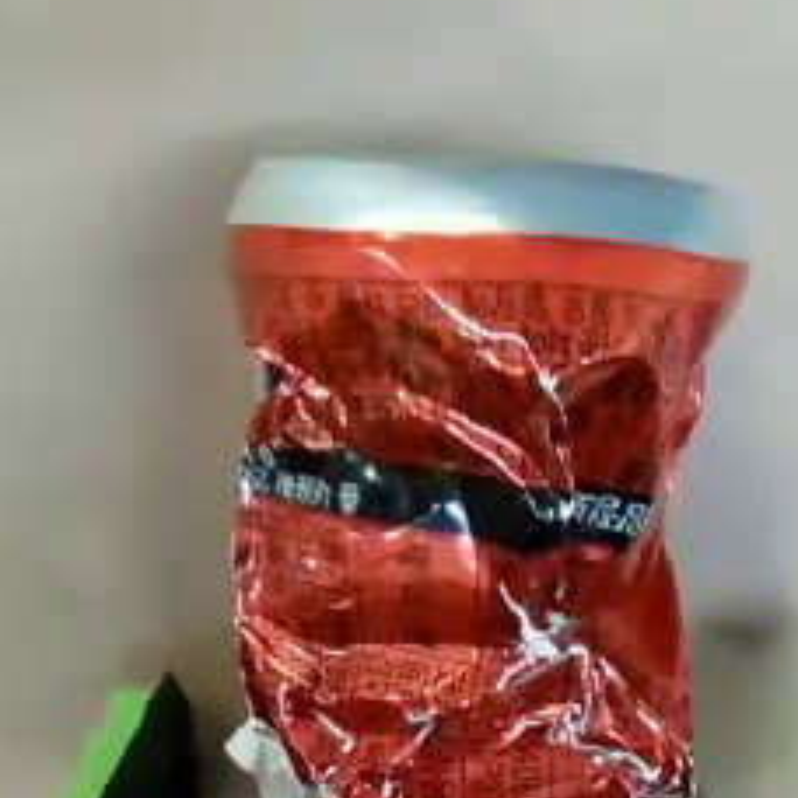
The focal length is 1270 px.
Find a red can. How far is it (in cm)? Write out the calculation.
Position in the image: (491, 705)
Edges: (238, 646), (686, 655)
Span in the image = √((686 − 238)² + (655 − 646)²) = 448 px
Actual span ≈ 4.4 cm
Depth = focal length × actual span / span in the image = 1270 × 4.4 / 448 = 12.5 cm
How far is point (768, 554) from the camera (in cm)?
16.0
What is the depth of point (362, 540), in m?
0.116
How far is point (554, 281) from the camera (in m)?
0.112
